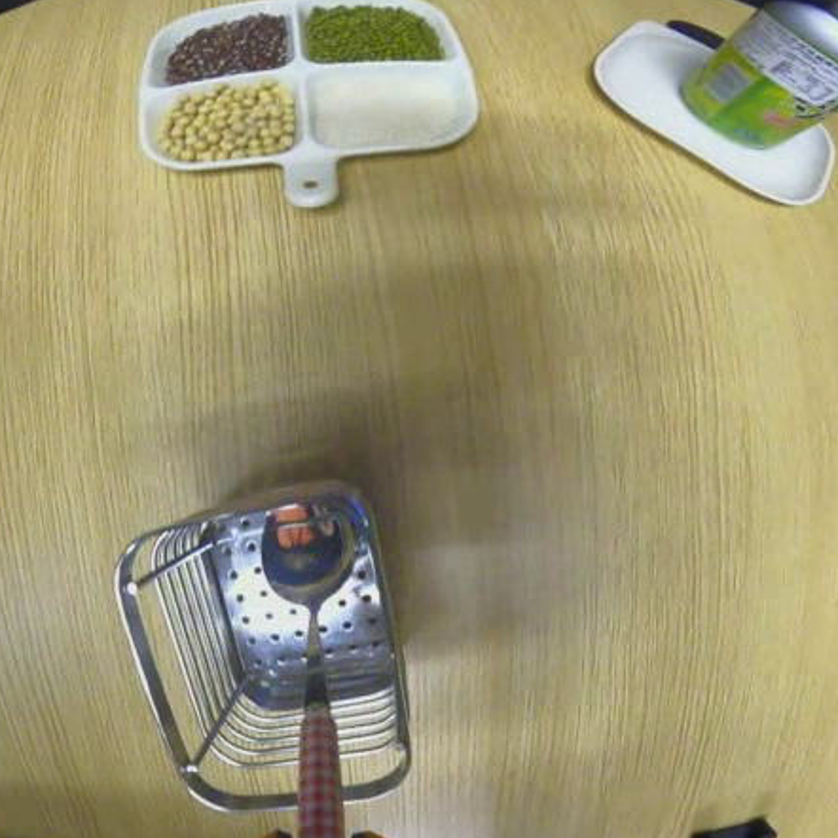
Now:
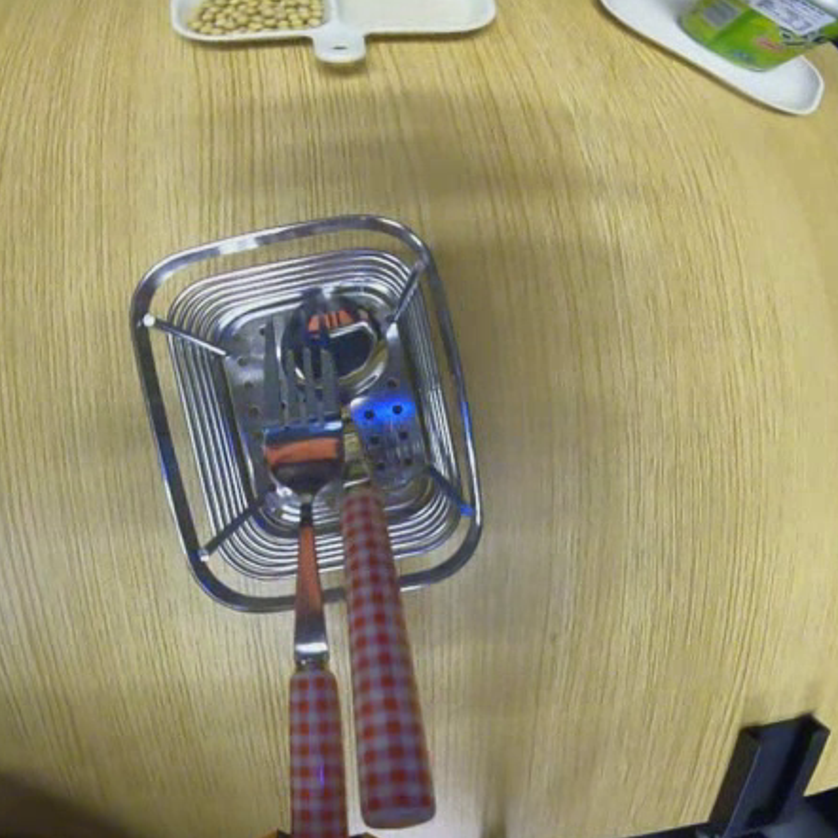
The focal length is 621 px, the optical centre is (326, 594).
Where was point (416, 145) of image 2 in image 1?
[389, 307]
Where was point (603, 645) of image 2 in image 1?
[557, 775]
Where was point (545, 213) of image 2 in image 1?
[518, 376]
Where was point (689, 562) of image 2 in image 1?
[640, 704]
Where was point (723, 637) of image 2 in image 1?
[673, 764]
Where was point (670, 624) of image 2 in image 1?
[621, 756]
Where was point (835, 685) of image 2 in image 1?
[788, 792]
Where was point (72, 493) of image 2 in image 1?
[87, 643]
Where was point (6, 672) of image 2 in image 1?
[37, 779]
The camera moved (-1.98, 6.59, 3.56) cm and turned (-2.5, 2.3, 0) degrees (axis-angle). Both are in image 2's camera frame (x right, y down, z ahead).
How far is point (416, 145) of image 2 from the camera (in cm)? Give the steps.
Same point in image 1: (389, 307)
Lens distortion: too large to triangulate
Depth ≈ 18.7 cm
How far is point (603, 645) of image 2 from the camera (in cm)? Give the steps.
Same point in image 1: (557, 775)
Lens distortion: too large to triangulate
Depth ≈ 26.2 cm
